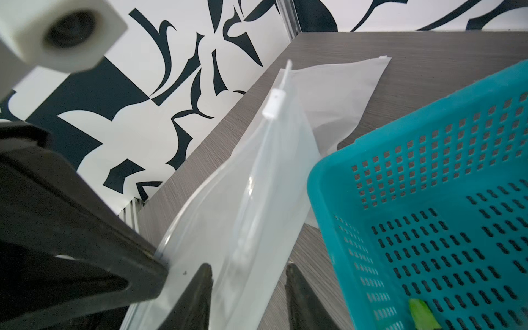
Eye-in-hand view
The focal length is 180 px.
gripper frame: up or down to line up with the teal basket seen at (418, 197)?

You'd move down.

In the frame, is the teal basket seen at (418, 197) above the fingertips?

Yes.

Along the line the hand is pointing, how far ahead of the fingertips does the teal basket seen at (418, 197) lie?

That'd be 12.0 cm.

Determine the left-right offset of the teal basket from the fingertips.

Something like 19.4 cm to the right.

